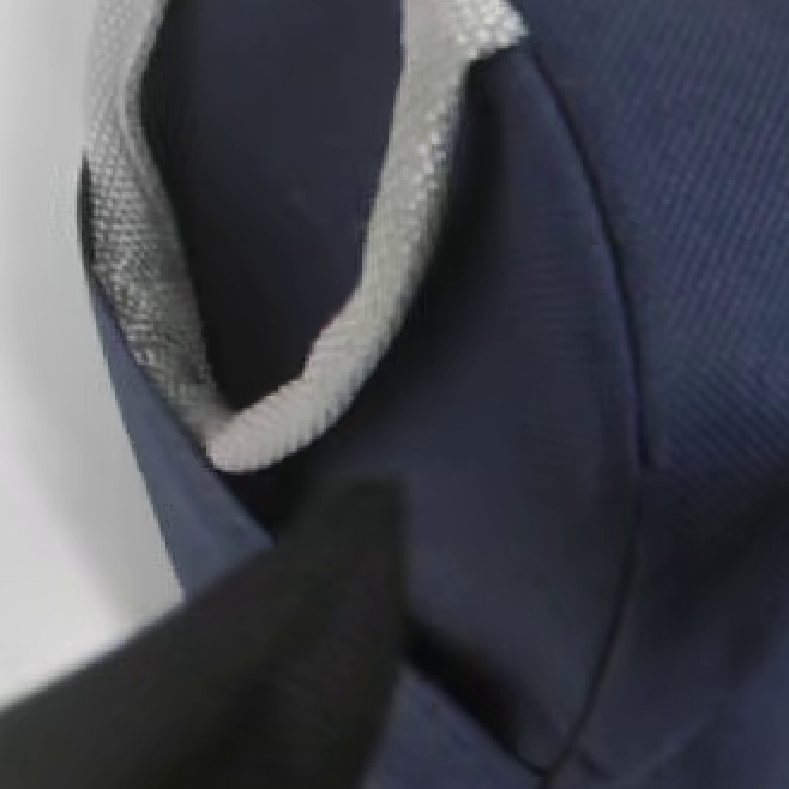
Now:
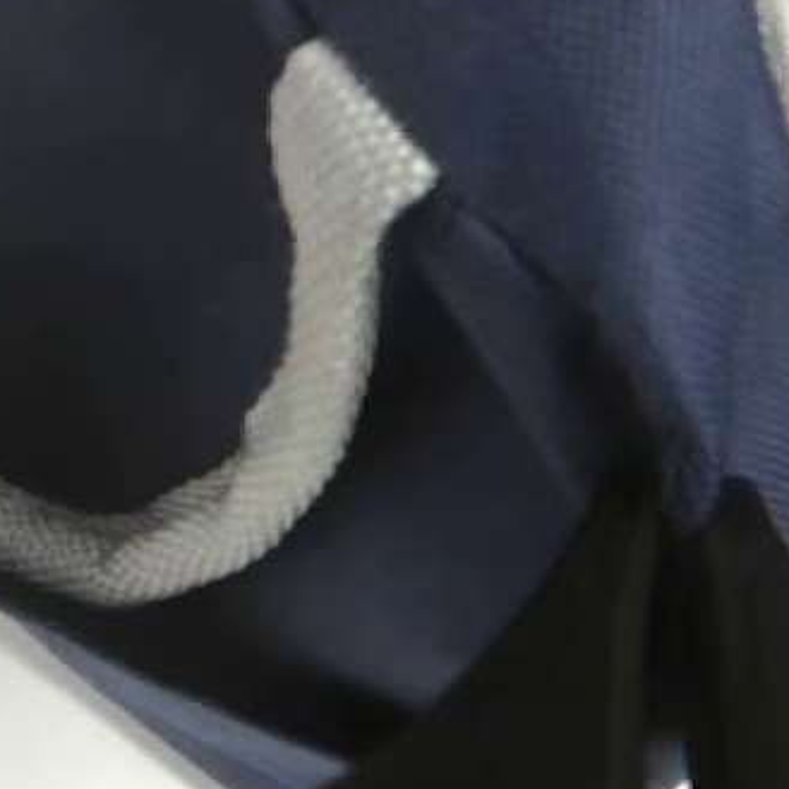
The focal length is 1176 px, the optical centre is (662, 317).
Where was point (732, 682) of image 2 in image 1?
on the gripper
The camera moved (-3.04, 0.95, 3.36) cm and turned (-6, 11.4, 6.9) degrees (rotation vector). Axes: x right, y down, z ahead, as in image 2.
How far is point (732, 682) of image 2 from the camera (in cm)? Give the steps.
Same point in image 1: it moves with the camera, so can't triangulate
Depth by eye ≈ 8.2 cm
